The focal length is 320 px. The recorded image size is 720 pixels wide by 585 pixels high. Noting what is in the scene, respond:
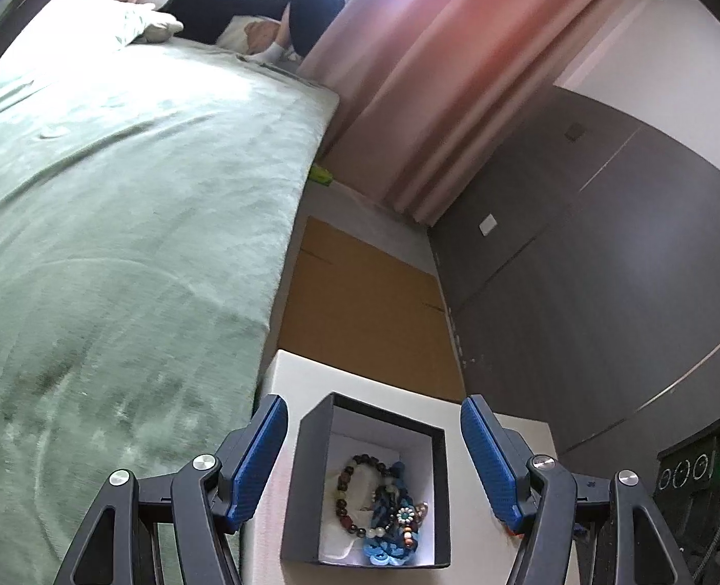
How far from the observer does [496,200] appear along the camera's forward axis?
1.29 m

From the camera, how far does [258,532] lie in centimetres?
15.3

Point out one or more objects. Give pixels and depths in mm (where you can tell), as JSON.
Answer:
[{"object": "dark brown beaded bracelet", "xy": [357, 496]}, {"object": "white tabletop", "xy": [464, 426]}, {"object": "green-covered bed", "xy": [113, 216], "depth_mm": 248}]

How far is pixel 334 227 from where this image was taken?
1296 millimetres

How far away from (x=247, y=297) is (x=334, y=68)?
4.359ft

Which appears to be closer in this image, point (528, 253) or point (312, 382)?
point (312, 382)

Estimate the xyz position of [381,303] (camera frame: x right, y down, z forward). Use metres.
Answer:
(0.075, 0.040, 1.122)

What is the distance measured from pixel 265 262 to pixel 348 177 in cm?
130.6

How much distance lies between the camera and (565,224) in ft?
2.96

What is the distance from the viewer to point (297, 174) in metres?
0.52

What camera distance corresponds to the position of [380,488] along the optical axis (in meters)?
0.21

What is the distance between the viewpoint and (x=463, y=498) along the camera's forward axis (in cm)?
25.2

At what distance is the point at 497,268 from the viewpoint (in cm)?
114.8

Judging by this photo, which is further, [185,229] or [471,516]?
[185,229]

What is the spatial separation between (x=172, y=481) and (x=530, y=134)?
1637 mm

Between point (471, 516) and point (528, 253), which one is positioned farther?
point (528, 253)

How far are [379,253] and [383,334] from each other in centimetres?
44.6

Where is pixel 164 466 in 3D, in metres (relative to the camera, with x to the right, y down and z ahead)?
(-0.127, 0.108, 0.151)
